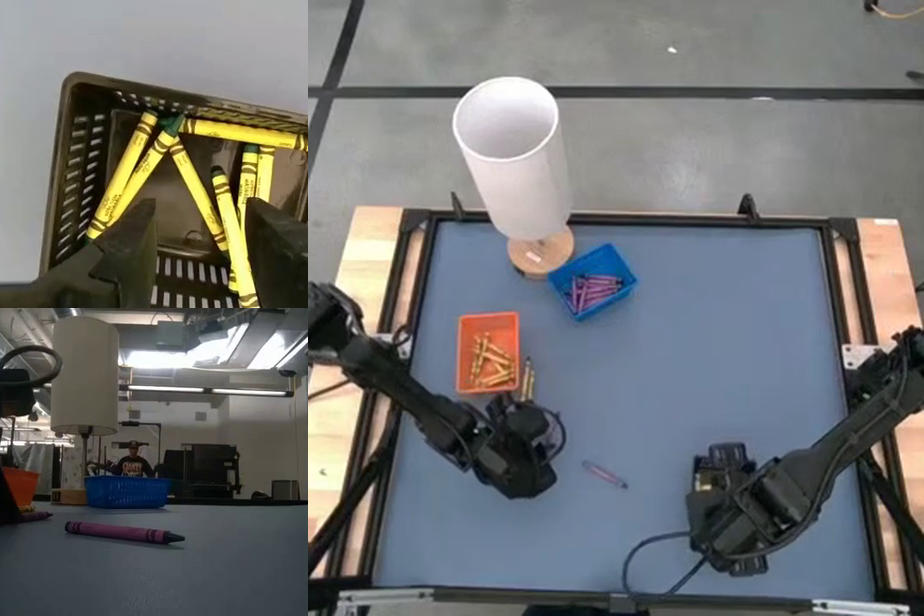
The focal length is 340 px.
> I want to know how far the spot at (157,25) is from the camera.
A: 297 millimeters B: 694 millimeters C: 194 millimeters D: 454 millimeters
C: 194 millimeters
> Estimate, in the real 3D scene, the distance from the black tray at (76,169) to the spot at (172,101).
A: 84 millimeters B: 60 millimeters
B: 60 millimeters
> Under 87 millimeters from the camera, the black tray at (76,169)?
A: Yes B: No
B: No
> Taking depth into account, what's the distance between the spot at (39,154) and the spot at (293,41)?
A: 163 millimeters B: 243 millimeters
A: 163 millimeters
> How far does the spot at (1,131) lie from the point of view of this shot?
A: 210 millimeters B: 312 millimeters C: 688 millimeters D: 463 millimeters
A: 210 millimeters
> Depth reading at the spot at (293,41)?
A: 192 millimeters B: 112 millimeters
A: 192 millimeters
